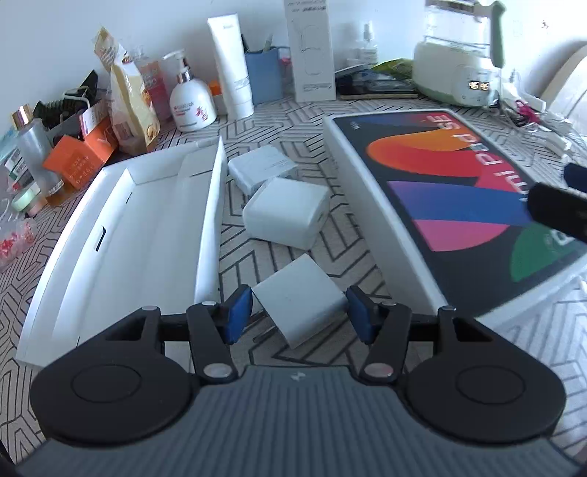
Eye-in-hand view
distance from camera to point (x=175, y=175)? -> roughly 30.8 centimeters
Tell me the distance between the camera and the empty white tray near (x=121, y=228). -> roughly 24.9 centimeters
How far is the charger near (x=288, y=213) from where the picture was taken? -> roughly 19.7 centimeters
How far are the charger near (x=288, y=213) and the patterned table near (x=294, y=121) from each other? -> roughly 24.4 centimeters
What's the camera's distance to point (x=102, y=34)? -> roughly 22.9 centimeters
How far apart are the small white block near (x=299, y=299) and point (x=102, y=34) in real space, point to point? -> roughly 41.3 centimeters
Say the depth of the patterned table near (x=294, y=121). -> roughly 39.1 centimeters
